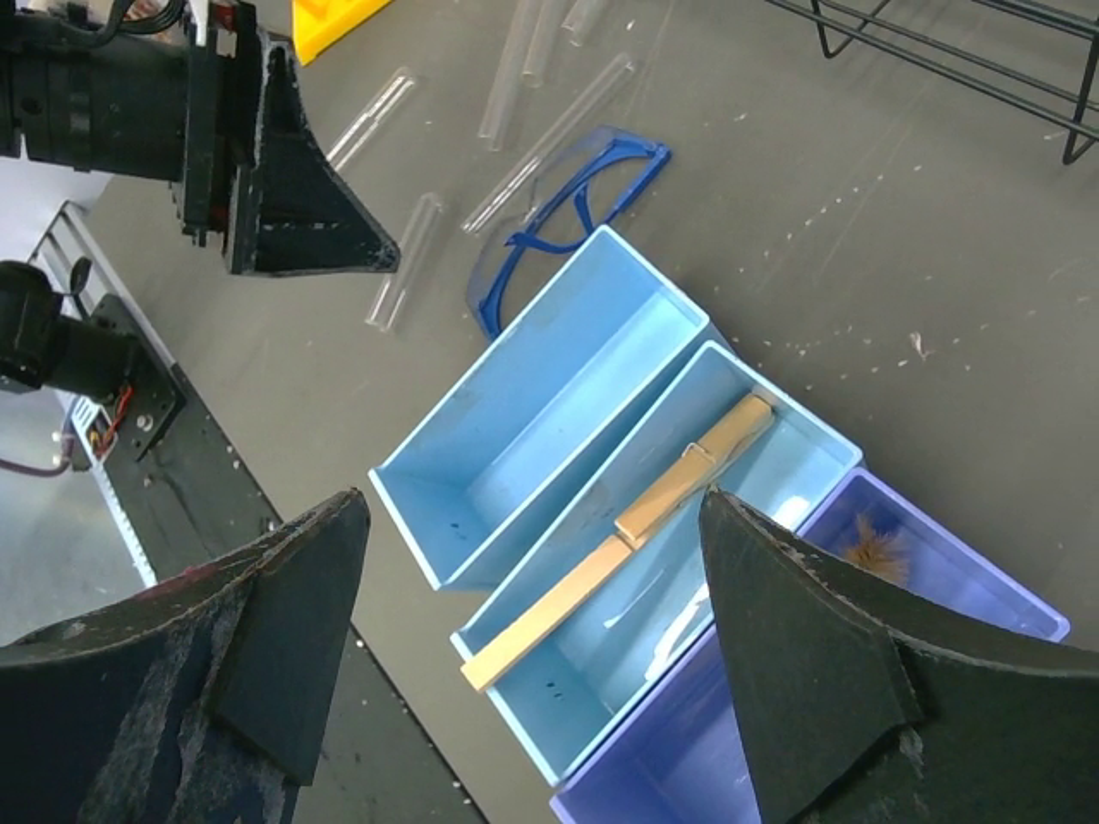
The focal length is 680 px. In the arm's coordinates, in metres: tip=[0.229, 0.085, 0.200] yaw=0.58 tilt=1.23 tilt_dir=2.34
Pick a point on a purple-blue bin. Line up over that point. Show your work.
Purple-blue bin: at (670, 768)
Spot straight below the gripper: (730, 574)
Offset right in the image ≈ -0.032 m
Offset up in the image ≈ -0.084 m
Image right, in the arm's axes = (cos(yaw), sin(yaw)) = (cos(0.58), sin(0.58)) = (0.836, 0.548)
Image up, in the arm's axes = (-sin(yaw), cos(yaw)) = (-0.548, 0.836)
Move = offset right × image right + offset up × image up = -0.032 × (0.836, 0.548) + (-0.084) × (-0.548, 0.836) = (0.019, -0.088) m
Target = tip + move = (0.229, 0.085) + (0.019, -0.088) = (0.248, -0.003) m
Length of the move = √(0.019² + (-0.088)²) = 0.090 m
Lined up before moving (within 0.02 m)? 0.090 ≥ 0.02, so no
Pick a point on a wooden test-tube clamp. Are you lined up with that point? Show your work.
Wooden test-tube clamp: at (718, 447)
Spot straight below the gripper: (730, 574)
Offset right in the image ≈ 0.006 m
Offset up in the image ≈ 0.052 m
Image right, in the arm's axes = (cos(yaw), sin(yaw)) = (cos(0.58), sin(0.58)) = (0.836, 0.548)
Image up, in the arm's axes = (-sin(yaw), cos(yaw)) = (-0.548, 0.836)
Move = offset right × image right + offset up × image up = 0.006 × (0.836, 0.548) + 0.052 × (-0.548, 0.836) = (-0.023, 0.047) m
Target = tip + move = (0.229, 0.085) + (-0.023, 0.047) = (0.206, 0.132) m
Length of the move = √((-0.023)² + 0.047²) = 0.052 m
Lined up (within 0.02 m)? 0.052 ≥ 0.02, so no
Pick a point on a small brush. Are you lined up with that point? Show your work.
Small brush: at (876, 553)
Spot straight below the gripper: (730, 574)
Offset right in the image ≈ 0.063 m
Offset up in the image ≈ 0.004 m
Image right, in the arm's axes = (cos(yaw), sin(yaw)) = (cos(0.58), sin(0.58)) = (0.836, 0.548)
Image up, in the arm's axes = (-sin(yaw), cos(yaw)) = (-0.548, 0.836)
Move = offset right × image right + offset up × image up = 0.063 × (0.836, 0.548) + 0.004 × (-0.548, 0.836) = (0.050, 0.038) m
Target = tip + move = (0.229, 0.085) + (0.050, 0.038) = (0.279, 0.123) m
Length of the move = √(0.050² + 0.038²) = 0.063 m
Lined up (within 0.02 m)? 0.063 ≥ 0.02, so no
